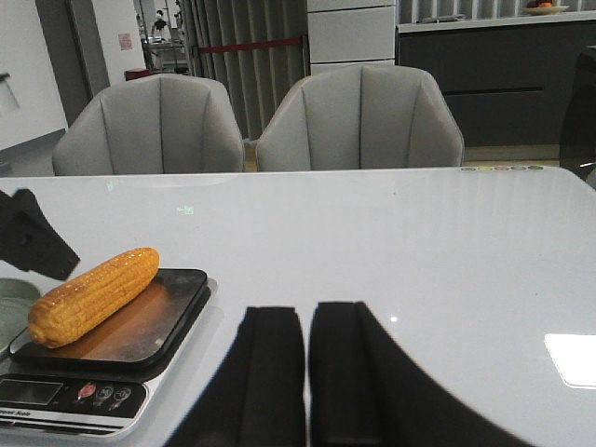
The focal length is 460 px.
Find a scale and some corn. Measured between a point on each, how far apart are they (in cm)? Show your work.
Scale: at (148, 327), depth: about 39.4 cm
Corn: at (92, 294), depth: about 39.2 cm
Offset across the image: about 5.4 cm
Depth offset = 39.4 - 39.2 = 0.2 cm
Straight-line distance = sqrt(offset across the image^2 + depth offset^2) = sqrt(5.4^2 + 0.2^2) = 5.4 cm
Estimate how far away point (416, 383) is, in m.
0.084
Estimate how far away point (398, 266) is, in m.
0.538
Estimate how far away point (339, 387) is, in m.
0.089
